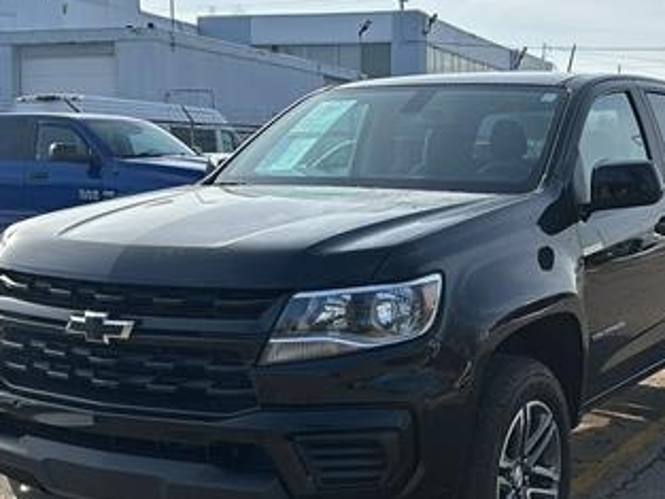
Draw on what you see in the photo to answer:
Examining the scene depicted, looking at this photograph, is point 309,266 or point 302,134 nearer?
point 309,266

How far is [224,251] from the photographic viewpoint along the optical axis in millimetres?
3507

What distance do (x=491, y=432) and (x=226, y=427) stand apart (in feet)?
2.89

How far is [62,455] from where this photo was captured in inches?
145

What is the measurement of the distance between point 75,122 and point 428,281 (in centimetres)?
1011

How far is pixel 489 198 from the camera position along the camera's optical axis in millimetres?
4121

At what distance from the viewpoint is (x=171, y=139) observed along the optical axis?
1355 centimetres

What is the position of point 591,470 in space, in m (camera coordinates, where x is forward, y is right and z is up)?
(5.32, 1.27, -1.09)

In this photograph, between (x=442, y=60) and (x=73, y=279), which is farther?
(x=442, y=60)

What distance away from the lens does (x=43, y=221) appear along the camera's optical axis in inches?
166

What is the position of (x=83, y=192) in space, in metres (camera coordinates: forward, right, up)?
(12.84, -2.77, 0.64)

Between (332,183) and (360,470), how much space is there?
1.67 meters

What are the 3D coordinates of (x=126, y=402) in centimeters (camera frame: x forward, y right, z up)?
(357, -64, -48)

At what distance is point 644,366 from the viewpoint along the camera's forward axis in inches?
200

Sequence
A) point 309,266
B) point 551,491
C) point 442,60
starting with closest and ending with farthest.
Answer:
point 309,266 → point 551,491 → point 442,60

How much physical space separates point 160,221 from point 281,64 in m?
38.2

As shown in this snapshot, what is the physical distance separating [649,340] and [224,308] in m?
2.44

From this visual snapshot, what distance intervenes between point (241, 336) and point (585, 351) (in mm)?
1561

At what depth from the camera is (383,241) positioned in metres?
3.52

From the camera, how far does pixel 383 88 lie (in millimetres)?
5349

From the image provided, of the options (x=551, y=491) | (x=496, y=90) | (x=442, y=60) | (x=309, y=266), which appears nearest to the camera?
(x=309, y=266)

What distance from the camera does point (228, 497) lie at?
131 inches

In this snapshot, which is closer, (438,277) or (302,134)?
(438,277)
